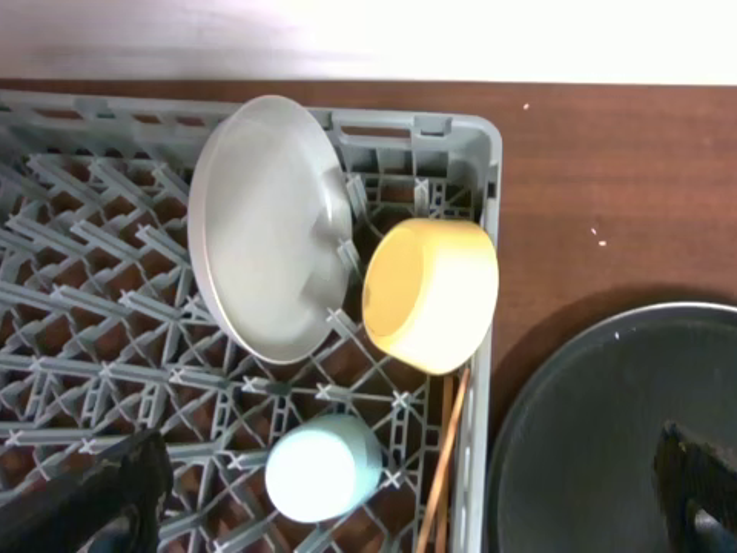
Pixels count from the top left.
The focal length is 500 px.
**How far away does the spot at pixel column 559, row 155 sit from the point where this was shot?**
47.5 centimeters

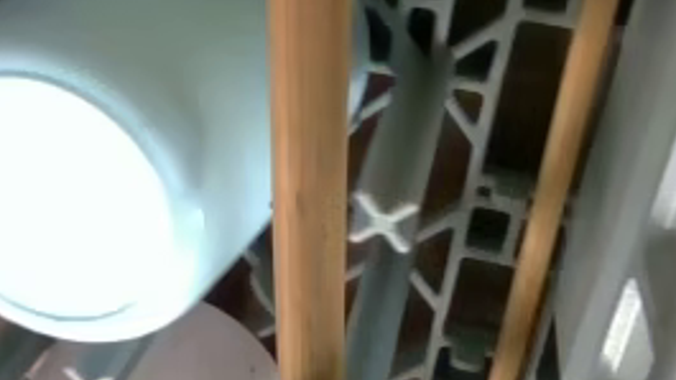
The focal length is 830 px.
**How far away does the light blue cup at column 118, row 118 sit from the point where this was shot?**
11.8 centimeters

